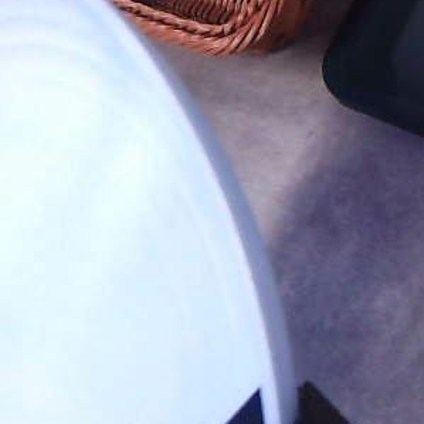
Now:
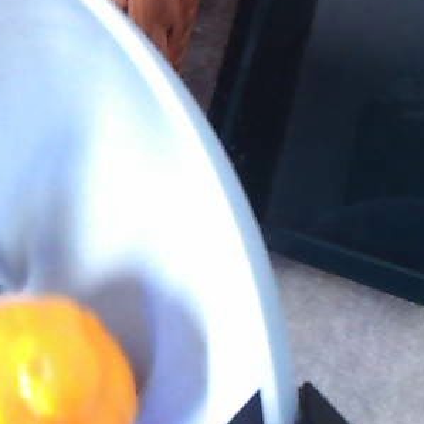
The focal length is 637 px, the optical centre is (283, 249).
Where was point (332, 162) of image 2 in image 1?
out of view
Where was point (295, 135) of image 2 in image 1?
out of view
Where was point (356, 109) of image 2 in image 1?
out of view
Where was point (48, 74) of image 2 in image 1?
out of view
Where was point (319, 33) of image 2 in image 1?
out of view
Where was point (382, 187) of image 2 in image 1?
out of view
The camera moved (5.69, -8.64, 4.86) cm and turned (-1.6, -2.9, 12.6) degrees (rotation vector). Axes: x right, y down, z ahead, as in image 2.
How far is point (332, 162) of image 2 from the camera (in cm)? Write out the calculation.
Same point in image 1: out of view, so can't triangulate
Estimated depth ≈ 25.4 cm
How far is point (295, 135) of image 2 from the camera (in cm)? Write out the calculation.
Same point in image 1: out of view, so can't triangulate
Estimated depth ≈ 26.5 cm
